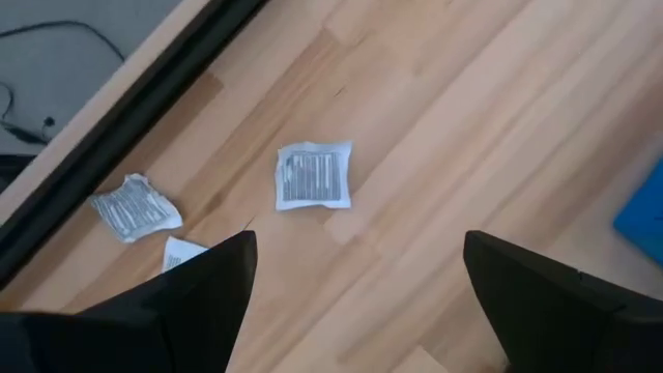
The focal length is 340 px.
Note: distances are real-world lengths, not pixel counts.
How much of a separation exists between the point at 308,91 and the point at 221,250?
0.17 m

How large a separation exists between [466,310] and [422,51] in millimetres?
196

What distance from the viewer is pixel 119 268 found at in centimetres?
23.0

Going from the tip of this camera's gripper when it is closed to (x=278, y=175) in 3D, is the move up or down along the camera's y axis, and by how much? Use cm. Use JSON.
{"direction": "up", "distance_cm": 2.9}

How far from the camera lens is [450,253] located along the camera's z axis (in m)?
0.25

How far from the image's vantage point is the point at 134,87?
0.667 ft

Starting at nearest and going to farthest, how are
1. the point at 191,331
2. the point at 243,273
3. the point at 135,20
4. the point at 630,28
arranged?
the point at 191,331 → the point at 243,273 → the point at 135,20 → the point at 630,28

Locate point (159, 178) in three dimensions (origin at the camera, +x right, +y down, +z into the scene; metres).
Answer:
(-0.119, -0.007, 0.227)

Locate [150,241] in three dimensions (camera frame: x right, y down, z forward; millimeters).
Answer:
(-127, 36, 231)

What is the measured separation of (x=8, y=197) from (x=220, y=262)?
0.22 meters

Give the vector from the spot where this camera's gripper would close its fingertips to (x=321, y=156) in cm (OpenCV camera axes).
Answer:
(-1.9, -4.2, 12.2)

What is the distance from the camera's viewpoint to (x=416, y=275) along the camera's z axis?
0.823 feet

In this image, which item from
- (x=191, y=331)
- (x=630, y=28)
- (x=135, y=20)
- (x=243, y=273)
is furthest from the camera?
(x=630, y=28)

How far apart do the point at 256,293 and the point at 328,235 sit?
67mm

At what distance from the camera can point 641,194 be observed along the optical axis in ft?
0.84

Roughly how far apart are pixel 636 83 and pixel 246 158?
0.30 meters

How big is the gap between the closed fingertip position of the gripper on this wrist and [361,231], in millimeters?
135

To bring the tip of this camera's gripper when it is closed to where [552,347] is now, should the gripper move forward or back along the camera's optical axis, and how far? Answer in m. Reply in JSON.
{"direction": "back", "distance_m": 0.038}

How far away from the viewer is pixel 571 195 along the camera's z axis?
25.6 cm

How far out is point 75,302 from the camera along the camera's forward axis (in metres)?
0.23

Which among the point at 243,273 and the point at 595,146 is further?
the point at 595,146

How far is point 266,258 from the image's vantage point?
0.784ft

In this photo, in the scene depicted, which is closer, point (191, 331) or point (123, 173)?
point (191, 331)

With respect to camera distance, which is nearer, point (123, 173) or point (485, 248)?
point (485, 248)

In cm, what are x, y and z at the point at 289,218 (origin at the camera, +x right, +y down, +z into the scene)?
(-3.2, 2.0, 23.8)

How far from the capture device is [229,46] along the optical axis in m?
0.22

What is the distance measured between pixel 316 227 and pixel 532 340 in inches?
6.84
